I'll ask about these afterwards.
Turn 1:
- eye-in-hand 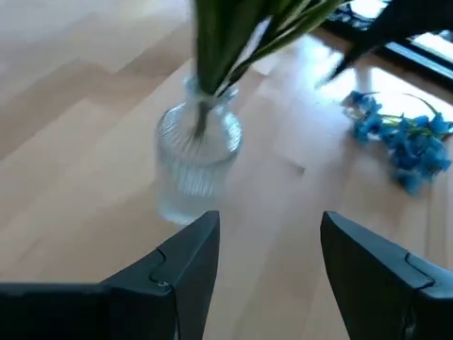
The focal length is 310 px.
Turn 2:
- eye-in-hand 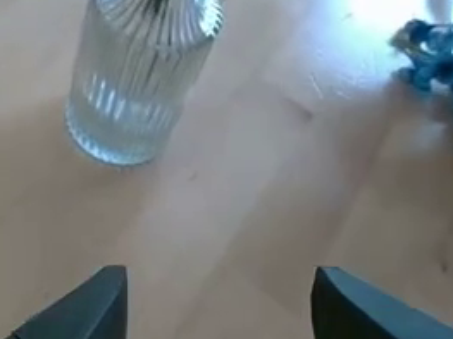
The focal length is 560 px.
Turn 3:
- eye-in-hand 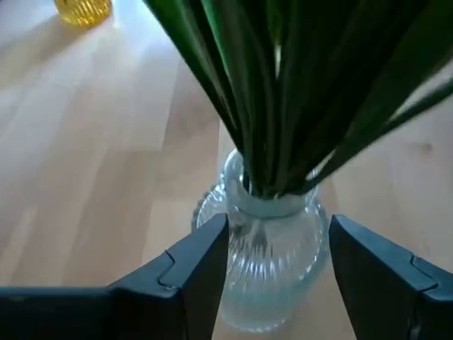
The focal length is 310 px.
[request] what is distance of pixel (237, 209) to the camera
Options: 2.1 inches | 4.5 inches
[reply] 4.5 inches
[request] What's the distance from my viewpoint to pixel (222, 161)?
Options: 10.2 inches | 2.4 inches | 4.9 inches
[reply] 10.2 inches
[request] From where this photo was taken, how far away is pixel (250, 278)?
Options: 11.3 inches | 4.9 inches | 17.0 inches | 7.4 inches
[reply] 4.9 inches
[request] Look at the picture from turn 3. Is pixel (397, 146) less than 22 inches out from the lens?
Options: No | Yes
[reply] Yes
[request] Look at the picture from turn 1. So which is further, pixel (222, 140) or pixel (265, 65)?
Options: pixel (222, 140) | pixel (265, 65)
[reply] pixel (265, 65)
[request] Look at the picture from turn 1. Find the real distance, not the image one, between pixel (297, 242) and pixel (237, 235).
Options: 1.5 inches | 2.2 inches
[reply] 2.2 inches
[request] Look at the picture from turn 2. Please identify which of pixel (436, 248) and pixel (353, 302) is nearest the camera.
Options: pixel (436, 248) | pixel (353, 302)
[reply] pixel (353, 302)
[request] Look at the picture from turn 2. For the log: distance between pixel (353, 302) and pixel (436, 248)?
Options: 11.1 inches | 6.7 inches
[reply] 11.1 inches
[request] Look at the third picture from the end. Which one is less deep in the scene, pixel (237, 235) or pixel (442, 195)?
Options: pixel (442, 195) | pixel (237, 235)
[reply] pixel (237, 235)
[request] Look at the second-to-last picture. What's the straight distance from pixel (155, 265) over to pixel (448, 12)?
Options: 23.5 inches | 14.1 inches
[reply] 14.1 inches
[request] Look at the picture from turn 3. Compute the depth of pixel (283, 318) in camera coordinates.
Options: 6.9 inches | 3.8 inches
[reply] 6.9 inches
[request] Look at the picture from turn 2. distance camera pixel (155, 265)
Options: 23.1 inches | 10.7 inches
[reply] 10.7 inches
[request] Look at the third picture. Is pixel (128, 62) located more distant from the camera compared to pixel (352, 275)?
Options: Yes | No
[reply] Yes
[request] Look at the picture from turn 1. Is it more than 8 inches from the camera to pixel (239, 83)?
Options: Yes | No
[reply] Yes
